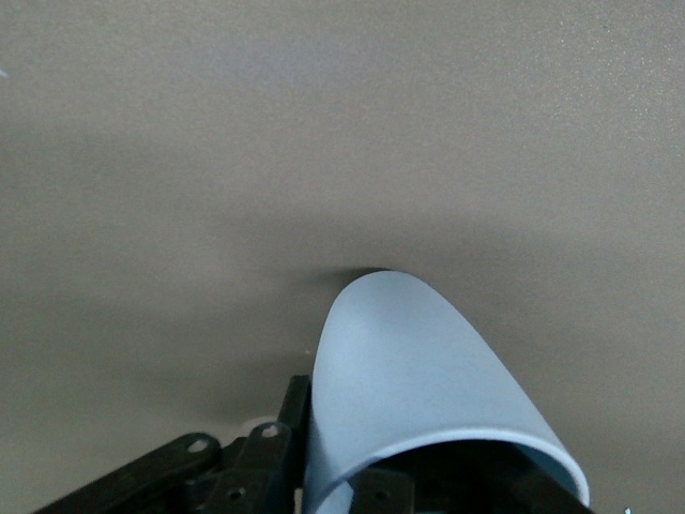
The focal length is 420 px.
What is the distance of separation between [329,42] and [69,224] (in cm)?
13.4

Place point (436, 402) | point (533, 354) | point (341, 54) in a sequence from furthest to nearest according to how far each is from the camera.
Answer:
point (533, 354) > point (341, 54) > point (436, 402)

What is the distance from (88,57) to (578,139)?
20.3 cm

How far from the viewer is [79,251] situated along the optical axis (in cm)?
18.2

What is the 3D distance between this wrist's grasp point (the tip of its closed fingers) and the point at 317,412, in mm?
43

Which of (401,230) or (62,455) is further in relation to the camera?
(62,455)

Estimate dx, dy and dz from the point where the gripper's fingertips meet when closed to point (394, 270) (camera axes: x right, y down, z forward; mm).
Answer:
(33, -58, 30)

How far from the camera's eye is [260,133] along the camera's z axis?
17.0cm

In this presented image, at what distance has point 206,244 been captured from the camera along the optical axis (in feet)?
0.61

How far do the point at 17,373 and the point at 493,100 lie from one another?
0.25 meters

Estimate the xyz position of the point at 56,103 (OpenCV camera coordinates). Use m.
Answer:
(-0.114, -0.062, 0.161)

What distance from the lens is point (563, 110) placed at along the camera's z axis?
175 millimetres

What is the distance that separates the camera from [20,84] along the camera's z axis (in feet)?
0.52

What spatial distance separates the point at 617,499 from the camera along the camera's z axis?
0.25m

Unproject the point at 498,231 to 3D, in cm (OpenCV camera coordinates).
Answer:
(7.0, -1.4, 19.1)

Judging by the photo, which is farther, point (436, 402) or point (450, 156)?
point (450, 156)

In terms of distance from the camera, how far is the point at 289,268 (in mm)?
191

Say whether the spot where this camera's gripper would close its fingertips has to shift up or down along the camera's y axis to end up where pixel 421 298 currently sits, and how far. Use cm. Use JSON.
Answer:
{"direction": "up", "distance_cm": 4.8}

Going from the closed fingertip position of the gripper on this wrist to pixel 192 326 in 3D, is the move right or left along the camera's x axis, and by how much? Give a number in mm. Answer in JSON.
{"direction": "left", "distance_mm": 63}

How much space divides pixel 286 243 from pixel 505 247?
10.2cm

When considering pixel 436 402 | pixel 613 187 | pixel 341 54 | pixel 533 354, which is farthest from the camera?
pixel 533 354

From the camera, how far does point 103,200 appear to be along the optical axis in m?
0.17

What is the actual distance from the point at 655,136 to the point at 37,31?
254 millimetres

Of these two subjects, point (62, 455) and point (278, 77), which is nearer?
point (278, 77)

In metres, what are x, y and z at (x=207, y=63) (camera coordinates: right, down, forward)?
(-0.054, -0.077, 0.160)

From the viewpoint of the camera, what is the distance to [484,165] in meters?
0.18

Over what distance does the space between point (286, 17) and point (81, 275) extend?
0.14 metres
